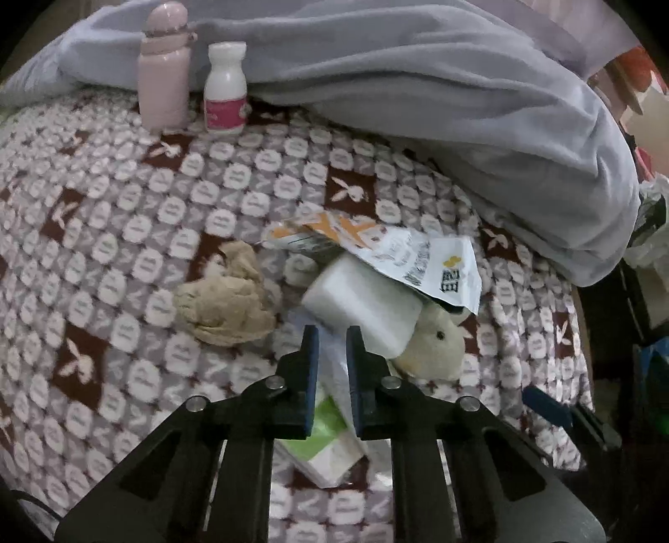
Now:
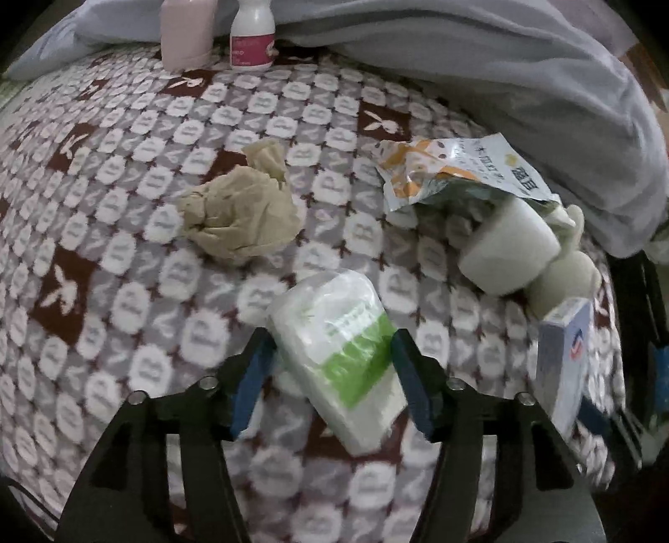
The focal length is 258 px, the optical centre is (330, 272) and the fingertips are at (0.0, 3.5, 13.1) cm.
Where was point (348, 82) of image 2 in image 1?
[316, 145]
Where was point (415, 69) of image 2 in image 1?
[381, 130]
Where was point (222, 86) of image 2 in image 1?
[198, 157]
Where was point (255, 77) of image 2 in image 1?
[229, 144]
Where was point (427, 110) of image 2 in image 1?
[393, 169]
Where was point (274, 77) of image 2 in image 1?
[247, 144]
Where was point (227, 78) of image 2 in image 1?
[203, 147]
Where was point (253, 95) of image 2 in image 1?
[228, 168]
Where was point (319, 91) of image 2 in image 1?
[289, 159]
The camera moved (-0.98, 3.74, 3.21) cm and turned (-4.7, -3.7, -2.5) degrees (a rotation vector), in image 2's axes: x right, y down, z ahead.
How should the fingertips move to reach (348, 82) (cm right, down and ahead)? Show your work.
Same point in image 1: (316, 145)
Lens distortion: too large to triangulate
Depth by eye ≈ 21.5 cm
Right of the camera ≈ 1.8 cm
Down from the camera ≈ -19.9 cm
Offset = (right, down, depth) - fingertips = (1.8, -19.9, 21.5) - (0.0, 3.5, 13.1) = (1.8, -23.4, 8.4) cm
Would the fingertips close on that exact spot? no
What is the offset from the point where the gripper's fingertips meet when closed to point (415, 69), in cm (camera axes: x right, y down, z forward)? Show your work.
Same point in image 1: (381, 130)
Lens distortion: too large to triangulate
Depth by eye ≈ 18.5 cm
Right of the camera ≈ 8.4 cm
Down from the camera ≈ -20.1 cm
Offset = (right, down, depth) - fingertips = (8.4, -20.1, 18.5) - (0.0, 3.5, 13.1) = (8.4, -23.6, 5.4) cm
Would the fingertips close on that exact spot? no
